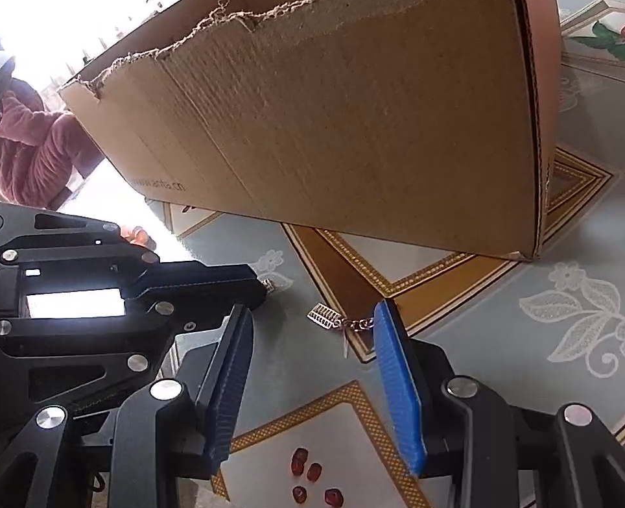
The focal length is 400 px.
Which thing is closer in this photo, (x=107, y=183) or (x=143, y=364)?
(x=143, y=364)

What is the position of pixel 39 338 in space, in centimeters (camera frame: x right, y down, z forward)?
(-8.8, 3.0, 10.6)

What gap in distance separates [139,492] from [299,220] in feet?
0.525

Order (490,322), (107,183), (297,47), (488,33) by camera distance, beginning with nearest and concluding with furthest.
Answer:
(488,33) < (297,47) < (490,322) < (107,183)

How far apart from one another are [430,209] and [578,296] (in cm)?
6.4

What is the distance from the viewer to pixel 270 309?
17.6cm

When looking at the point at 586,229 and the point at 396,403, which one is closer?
the point at 396,403

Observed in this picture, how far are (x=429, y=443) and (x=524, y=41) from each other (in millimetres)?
91

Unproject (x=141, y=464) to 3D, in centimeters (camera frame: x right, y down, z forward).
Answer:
(-2.9, 3.6, 5.7)

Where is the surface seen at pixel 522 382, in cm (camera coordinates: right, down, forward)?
(6.7, 4.3, 11.1)

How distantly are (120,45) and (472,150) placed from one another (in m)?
0.289

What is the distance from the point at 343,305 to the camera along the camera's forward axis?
0.162m

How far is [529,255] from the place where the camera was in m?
0.134

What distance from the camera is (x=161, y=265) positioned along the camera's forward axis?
16.0 cm

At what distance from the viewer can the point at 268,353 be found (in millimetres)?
161

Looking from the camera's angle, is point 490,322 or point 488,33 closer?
point 488,33

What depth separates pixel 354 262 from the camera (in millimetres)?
174

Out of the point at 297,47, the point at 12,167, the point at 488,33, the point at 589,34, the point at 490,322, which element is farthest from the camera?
the point at 12,167

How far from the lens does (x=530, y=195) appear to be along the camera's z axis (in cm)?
11.1

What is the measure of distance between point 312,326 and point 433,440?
9.3 cm

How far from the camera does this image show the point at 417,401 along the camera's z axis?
7.8 centimetres

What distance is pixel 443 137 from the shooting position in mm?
111
